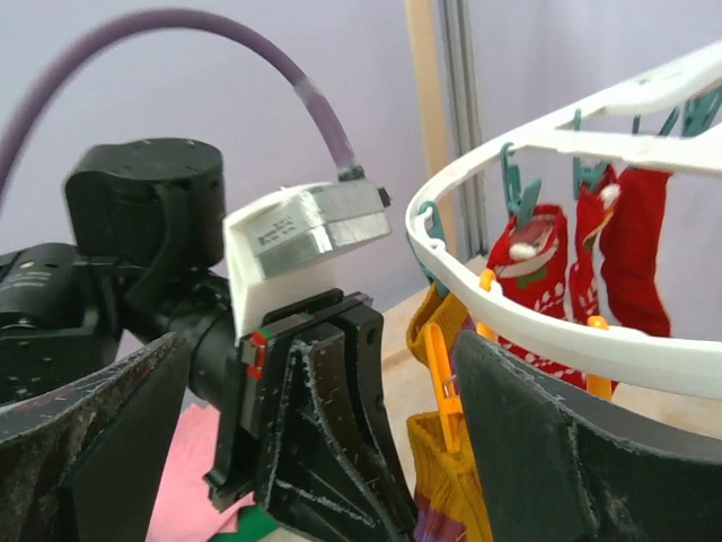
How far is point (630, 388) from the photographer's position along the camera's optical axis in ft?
2.091

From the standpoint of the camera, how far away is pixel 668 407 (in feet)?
1.993

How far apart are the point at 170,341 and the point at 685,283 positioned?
2.203ft

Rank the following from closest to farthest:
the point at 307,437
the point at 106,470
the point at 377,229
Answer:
the point at 106,470, the point at 377,229, the point at 307,437

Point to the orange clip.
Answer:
(437, 373)

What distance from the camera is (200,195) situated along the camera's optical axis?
0.718ft

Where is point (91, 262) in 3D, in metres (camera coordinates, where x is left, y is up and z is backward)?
(0.131, 0.004, -0.230)

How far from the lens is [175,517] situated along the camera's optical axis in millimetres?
566

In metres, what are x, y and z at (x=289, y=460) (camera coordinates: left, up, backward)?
(0.032, -0.084, -0.214)

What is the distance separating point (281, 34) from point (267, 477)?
57.0 cm

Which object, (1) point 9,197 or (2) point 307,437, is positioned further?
(1) point 9,197

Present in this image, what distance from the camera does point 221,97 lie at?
24.21 inches

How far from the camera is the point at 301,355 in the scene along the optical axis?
0.617 feet

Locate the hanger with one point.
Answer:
(589, 339)

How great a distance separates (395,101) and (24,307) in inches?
24.65

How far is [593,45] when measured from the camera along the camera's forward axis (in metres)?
0.592

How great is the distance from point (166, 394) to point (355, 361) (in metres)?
0.097

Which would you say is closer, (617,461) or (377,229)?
(617,461)

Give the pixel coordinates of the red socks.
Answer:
(533,260)

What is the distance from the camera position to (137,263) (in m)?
0.230
